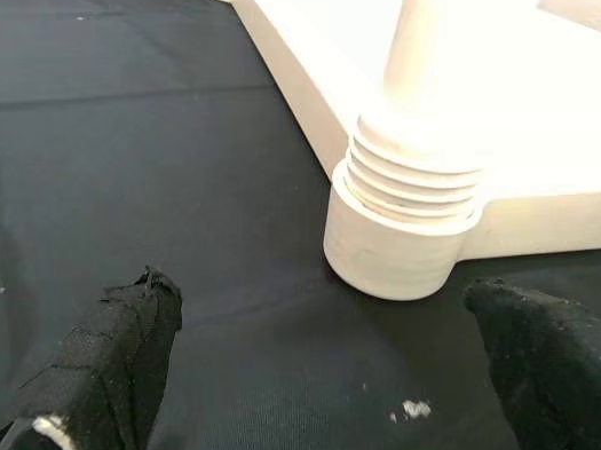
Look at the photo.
Judging by depth only, is the point at (99, 353) nearer to the viewer than the threaded collar at pixel (413, 183)?
Yep.

Is distance camera to the point at (136, 221) smaller than 100 mm?
Nope.

Are the camera and the point at (468, 166) separated by more than 310 mm?
Nope.

Depth comparison between the point at (586, 360) and the point at (393, 175): which is farther?
The point at (393, 175).

Is the point at (571, 366) further away from the camera than the point at (333, 93)?
Nope.

If you measured straight from the threaded collar at pixel (413, 183) to the point at (586, 360) with a ruler, what would you get (millimeters)?
80 mm.

